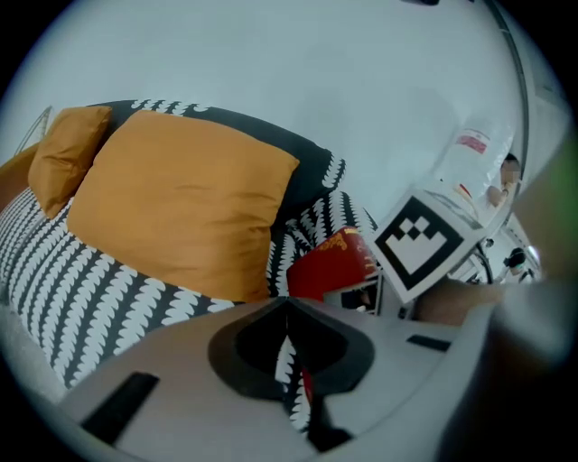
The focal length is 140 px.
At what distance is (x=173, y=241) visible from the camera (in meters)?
0.159

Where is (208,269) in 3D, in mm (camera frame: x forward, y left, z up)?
(173, 114, -55)

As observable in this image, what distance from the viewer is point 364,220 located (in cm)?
30.6

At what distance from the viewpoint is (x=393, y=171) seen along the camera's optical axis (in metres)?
0.486

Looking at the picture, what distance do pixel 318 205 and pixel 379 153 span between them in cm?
34.8

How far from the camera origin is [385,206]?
59.7 cm

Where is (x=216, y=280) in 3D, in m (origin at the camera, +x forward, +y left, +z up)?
(0.179, 0.106, -0.073)

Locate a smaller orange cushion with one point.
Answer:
[68,149]

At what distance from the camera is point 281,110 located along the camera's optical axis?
0.333 metres

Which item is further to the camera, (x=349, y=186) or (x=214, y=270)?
(x=349, y=186)

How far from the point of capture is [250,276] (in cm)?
21.1

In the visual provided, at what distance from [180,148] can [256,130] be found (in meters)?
0.216

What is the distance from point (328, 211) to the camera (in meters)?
0.383

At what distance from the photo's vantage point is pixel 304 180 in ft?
1.310

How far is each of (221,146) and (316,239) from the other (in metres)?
0.322

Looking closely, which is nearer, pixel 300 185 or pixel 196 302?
pixel 196 302

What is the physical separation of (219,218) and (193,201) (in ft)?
0.165

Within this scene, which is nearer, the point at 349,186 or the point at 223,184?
the point at 223,184

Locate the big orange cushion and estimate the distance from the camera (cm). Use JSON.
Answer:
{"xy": [180, 198], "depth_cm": 17.4}
